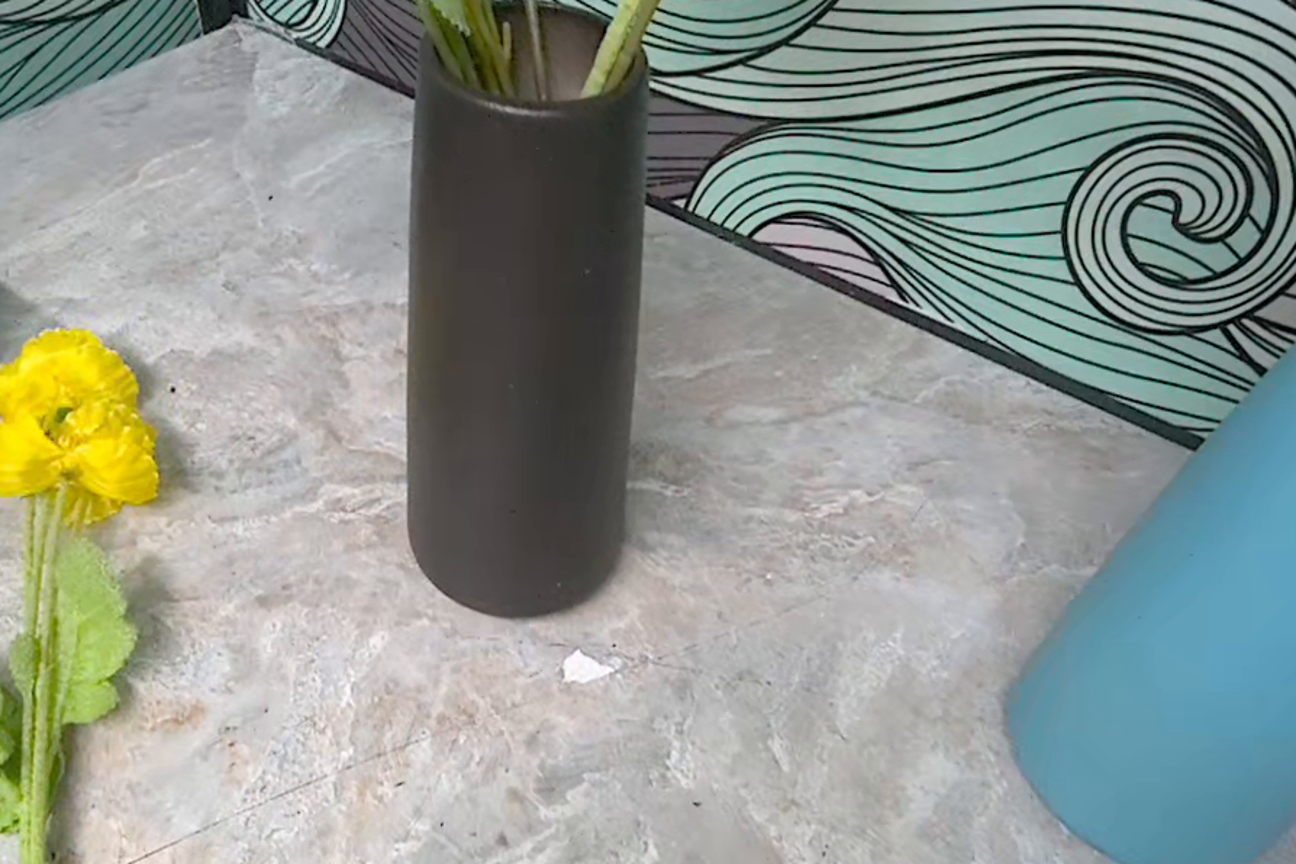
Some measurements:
Planning a pinch grasp on the black vase: how wide is it? A rough figure will do. Don't use digits.
eight centimetres

I'm trying to tell which is farther from the camera, the black vase or the tall yellow flower spray near (63, 455).
the tall yellow flower spray

